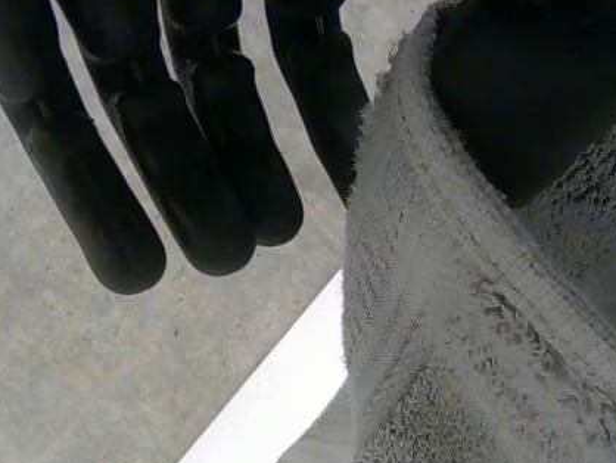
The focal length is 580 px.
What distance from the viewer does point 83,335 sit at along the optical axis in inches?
24.31

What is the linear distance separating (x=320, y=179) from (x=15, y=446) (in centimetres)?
45.8

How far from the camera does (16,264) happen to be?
600mm

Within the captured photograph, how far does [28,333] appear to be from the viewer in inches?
23.61

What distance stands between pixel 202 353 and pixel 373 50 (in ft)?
1.41

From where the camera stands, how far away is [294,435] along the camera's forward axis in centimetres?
45.9

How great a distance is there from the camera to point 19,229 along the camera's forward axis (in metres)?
0.60

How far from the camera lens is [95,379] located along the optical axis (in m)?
0.62

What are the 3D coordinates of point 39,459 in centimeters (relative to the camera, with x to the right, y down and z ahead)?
(-29.2, 24.7, 59.5)

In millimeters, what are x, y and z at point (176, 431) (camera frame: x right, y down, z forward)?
(-152, 230, 644)

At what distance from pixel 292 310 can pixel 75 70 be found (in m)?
0.36

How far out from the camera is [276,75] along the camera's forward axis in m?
0.70

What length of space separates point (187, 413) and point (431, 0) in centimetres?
60.3

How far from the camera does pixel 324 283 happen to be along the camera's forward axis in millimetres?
711

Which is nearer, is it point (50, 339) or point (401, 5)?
point (50, 339)

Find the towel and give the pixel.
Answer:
[501, 404]
